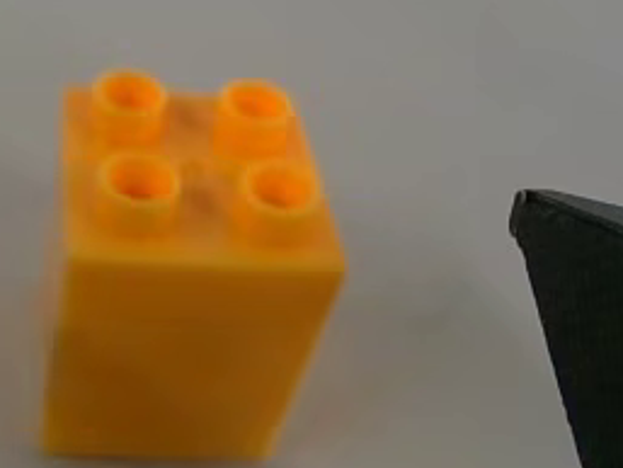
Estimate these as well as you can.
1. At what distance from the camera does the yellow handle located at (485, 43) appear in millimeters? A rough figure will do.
I can't spot any yellow handle.
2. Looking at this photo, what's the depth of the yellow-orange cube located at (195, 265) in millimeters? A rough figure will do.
That's 104mm.
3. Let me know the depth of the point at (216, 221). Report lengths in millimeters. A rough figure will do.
It's 110mm away.
